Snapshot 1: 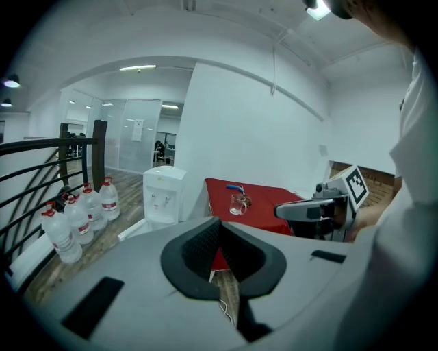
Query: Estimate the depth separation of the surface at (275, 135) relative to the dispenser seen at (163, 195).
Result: 1.6 feet
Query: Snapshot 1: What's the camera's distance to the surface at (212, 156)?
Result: 3.8 feet
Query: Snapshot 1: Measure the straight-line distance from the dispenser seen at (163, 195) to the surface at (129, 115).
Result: 11.7 feet
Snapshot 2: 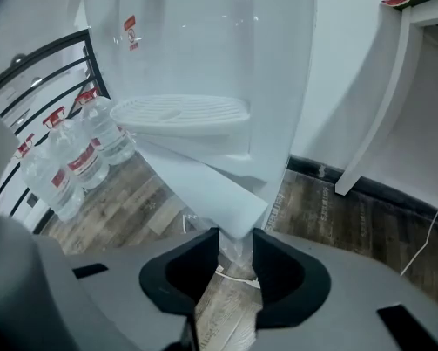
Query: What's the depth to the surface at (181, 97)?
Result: 0.4 feet
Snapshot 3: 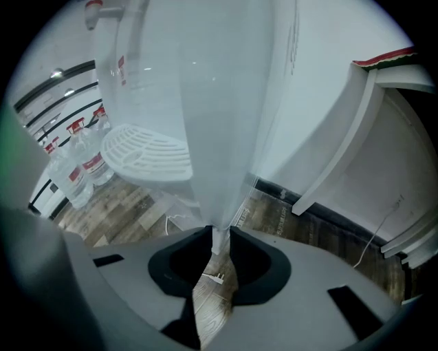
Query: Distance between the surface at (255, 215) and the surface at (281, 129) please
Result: 1.4 feet
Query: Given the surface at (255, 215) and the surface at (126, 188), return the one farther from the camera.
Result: the surface at (126, 188)
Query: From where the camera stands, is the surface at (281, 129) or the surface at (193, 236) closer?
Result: the surface at (193, 236)
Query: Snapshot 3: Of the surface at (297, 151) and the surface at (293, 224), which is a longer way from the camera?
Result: the surface at (293, 224)
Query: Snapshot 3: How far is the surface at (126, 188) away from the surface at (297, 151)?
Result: 3.4 feet
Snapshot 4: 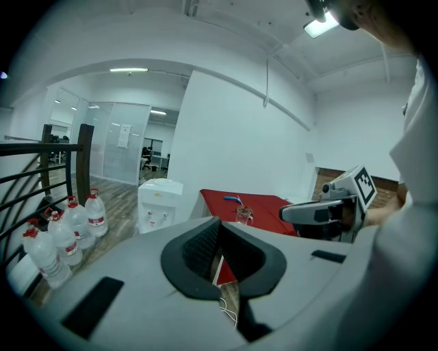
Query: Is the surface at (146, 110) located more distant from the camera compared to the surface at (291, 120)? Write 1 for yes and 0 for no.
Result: 1
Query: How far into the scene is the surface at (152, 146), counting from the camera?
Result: 16.1 feet
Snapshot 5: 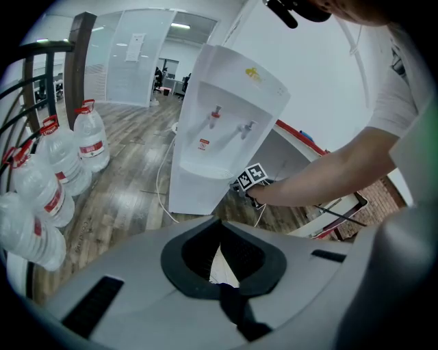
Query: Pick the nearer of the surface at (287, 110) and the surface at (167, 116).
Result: the surface at (287, 110)
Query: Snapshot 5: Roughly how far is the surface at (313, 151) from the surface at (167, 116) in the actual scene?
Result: 8.0 feet
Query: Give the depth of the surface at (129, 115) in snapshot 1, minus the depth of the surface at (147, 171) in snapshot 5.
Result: 5.2 feet
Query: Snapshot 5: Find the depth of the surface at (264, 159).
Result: 3.4 feet
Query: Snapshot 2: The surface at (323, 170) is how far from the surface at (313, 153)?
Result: 0.3 feet
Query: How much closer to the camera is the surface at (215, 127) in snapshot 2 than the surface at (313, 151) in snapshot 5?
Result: 0.9 feet
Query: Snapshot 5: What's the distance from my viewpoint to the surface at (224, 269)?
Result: 1.7 feet
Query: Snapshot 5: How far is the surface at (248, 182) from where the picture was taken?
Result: 1.1 feet
